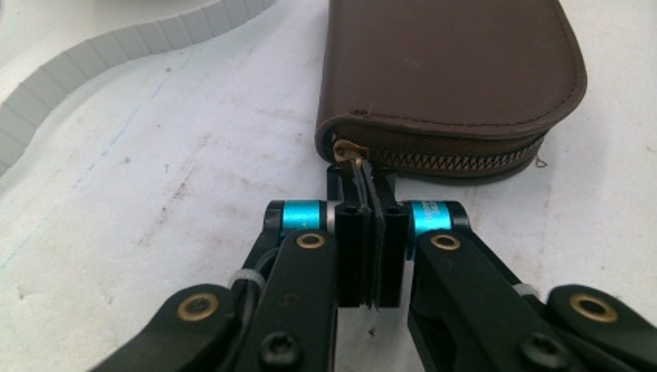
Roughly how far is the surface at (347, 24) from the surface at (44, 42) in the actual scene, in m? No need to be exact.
0.13 m.
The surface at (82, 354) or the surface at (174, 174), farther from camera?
The surface at (174, 174).
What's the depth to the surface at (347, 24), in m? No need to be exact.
0.12 m.
